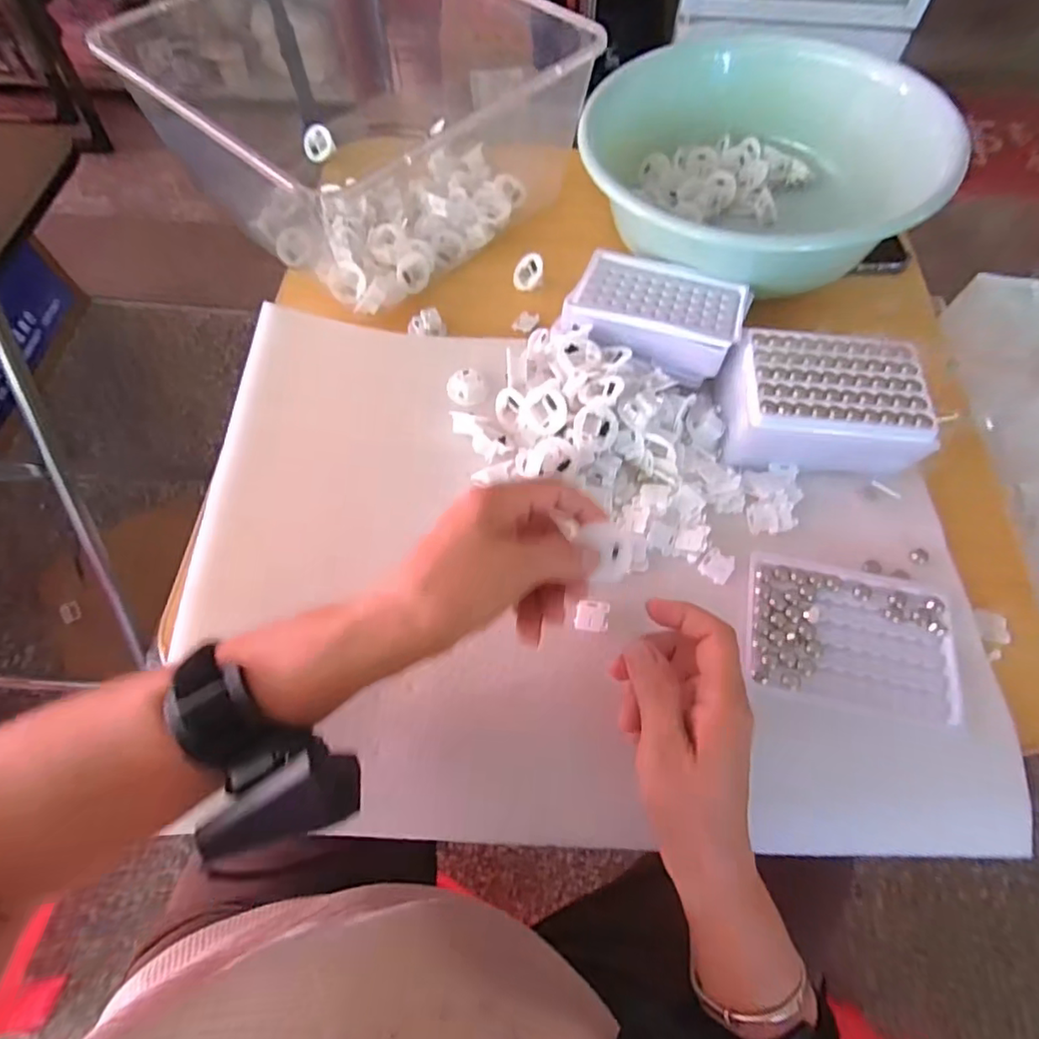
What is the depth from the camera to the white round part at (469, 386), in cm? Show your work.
Edge pixels: (446, 388), (488, 388)
Real size across the line of sight ≈ 3.3 cm
Size in the image = 488 − 446 = 42 px
Focal length ≈ 570 px
Depth = focal length × real size ÷ size in the image = 570 × 3.3 ÷ 42 = 44.8 cm
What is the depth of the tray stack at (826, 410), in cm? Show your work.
Edge pixels: (715, 396), (934, 409)
Real size across the line of sight ≈ 16.0 cm
Size in the image = √((934 − 715)² + (409 − 396)²) = 219 px
Depth = focal length × real size ÷ size in the image = 570 × 16.0 ÷ 219 = 41.6 cm
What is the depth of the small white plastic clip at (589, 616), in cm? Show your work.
Edge pixels: (573, 617), (608, 617)
Real size across the line of sight ≈ 2.2 cm
Size in the image = 608 − 573 = 35 px
Depth = focal length × real size ÷ size in the image = 570 × 2.2 ÷ 35 = 35.8 cm
